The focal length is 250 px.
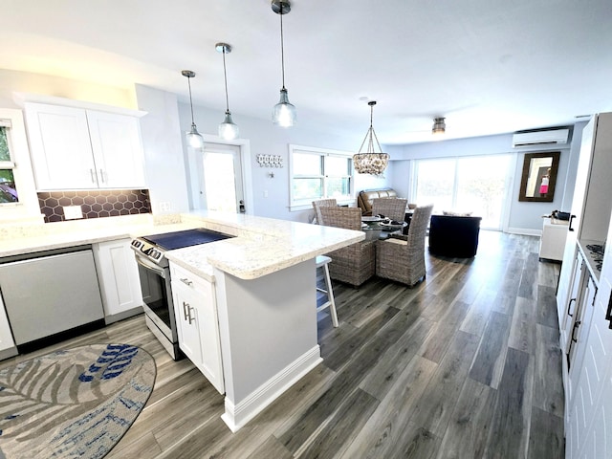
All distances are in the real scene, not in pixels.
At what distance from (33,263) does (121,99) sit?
189cm

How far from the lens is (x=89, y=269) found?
7.50ft

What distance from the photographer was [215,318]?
1.44 metres

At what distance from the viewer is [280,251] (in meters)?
1.42

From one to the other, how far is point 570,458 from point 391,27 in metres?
2.56

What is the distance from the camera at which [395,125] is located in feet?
16.2

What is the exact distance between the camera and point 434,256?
457cm

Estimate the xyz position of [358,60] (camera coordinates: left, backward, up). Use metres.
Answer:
(-0.46, -2.22, 1.48)

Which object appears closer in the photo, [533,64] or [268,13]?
[268,13]

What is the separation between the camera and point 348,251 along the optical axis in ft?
10.6

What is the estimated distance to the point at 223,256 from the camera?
4.57ft

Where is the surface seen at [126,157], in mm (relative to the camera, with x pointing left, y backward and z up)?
(1907, -2688, 768)

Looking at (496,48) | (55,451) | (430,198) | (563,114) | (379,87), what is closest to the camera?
(55,451)

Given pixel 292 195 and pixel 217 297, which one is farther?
pixel 292 195

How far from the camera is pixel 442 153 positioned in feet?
23.2

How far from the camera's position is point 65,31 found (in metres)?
1.75

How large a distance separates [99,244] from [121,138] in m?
1.13

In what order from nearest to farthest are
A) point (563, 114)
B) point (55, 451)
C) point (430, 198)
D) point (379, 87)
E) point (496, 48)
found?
point (55, 451) → point (496, 48) → point (379, 87) → point (563, 114) → point (430, 198)

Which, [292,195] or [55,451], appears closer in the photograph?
[55,451]

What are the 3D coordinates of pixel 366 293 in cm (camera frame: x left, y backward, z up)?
(-75, -312, -78)

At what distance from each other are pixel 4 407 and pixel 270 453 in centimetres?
176

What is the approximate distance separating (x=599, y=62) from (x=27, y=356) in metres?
5.51

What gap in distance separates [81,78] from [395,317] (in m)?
3.97
